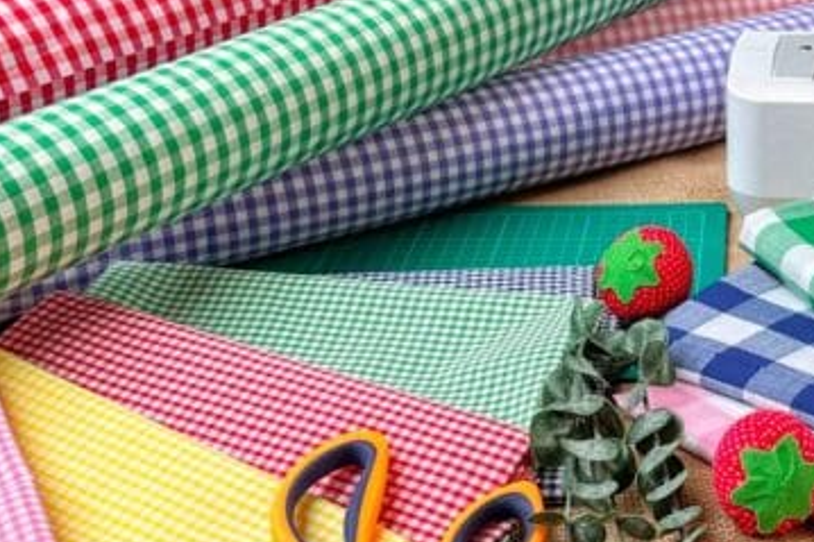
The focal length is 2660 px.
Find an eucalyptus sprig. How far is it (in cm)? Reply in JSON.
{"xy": [633, 495], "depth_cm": 117.4}
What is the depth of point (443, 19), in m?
1.461
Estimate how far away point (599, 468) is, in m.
1.163
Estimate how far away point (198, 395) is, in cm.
122.1
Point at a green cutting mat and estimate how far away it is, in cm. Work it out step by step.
Pixel: (513, 241)
Edge pixels: (255, 259), (726, 223)
Apparent size = √((726 - 255)² + (259 - 223)²) = 472 px
True size ≈ 25.9 cm
Depth = focal length × true size / apparent size = 2660 × 25.9 / 472 = 146.0 cm
